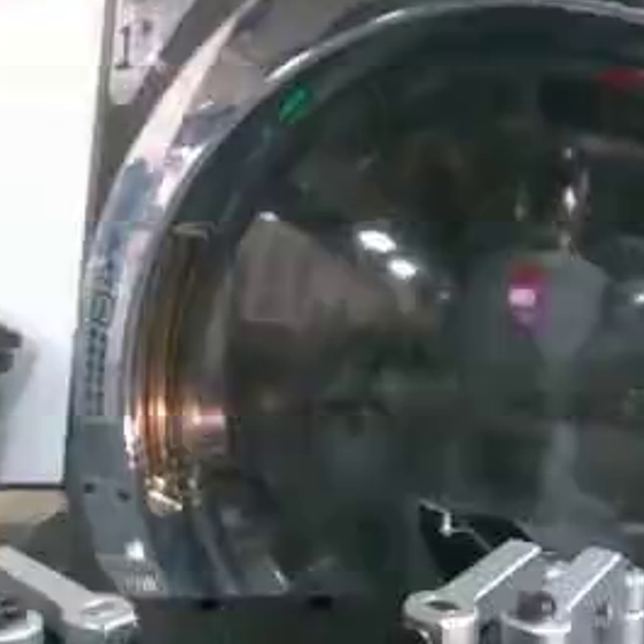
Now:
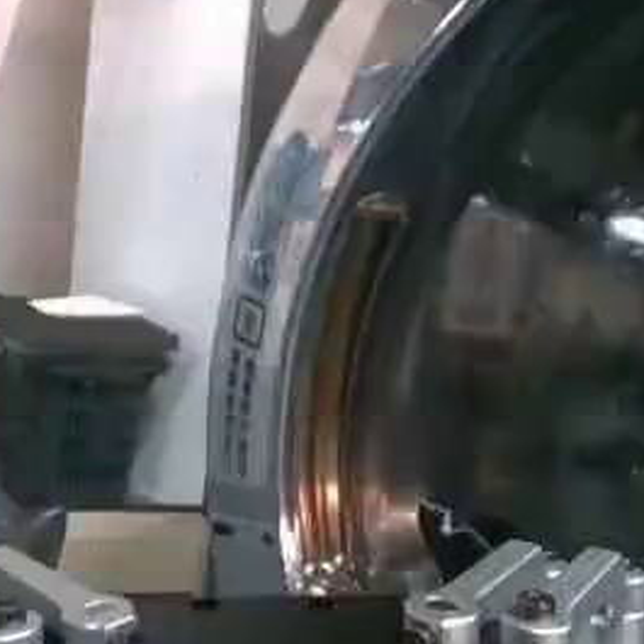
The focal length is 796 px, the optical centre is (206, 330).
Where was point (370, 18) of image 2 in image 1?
[180, 112]
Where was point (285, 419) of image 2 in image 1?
[129, 373]
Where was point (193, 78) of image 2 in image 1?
[30, 92]
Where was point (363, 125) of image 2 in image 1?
[176, 180]
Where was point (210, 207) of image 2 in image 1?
[48, 213]
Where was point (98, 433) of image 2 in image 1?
out of view
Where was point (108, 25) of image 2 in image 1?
out of view
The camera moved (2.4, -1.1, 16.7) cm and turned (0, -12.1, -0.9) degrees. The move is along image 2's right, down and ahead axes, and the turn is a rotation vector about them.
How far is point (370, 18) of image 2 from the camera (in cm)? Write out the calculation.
Match in image 1: (180, 112)
Lens distortion: small
With the camera's turn undone = (180, 112) rotated by (0, 12.1, 0.9) degrees = (353, 109)
Parallax in y = 109 - 18 = 91 px
Pixels from centre = 109 - 330 = -221 px
Depth = (focal length · move down - pixels from centre · move ahead) / parallax = (796 · (-1.1) - (-221) · 16.7) / 91 = (-875.6 - (-3690.7)) / 91 = 2815.1 / 91 = 30.9 cm
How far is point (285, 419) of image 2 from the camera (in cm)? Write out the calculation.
Match in image 1: (129, 373)
Lens distortion: small
With the camera's turn undone = (129, 373) rotated by (0, 12.1, 0.9) degrees = (297, 373)
Parallax in y = 373 - 419 = -46 px
Pixels from centre = 373 - 330 = 43 px
Depth = (focal length · move down - pixels from centre · move ahead) / parallax = (796 · (-1.1) - 43 · 16.7) / (-46) = (-875.6 - 718.1) / (-46) = -1593.7 / (-46) = 34.6 cm
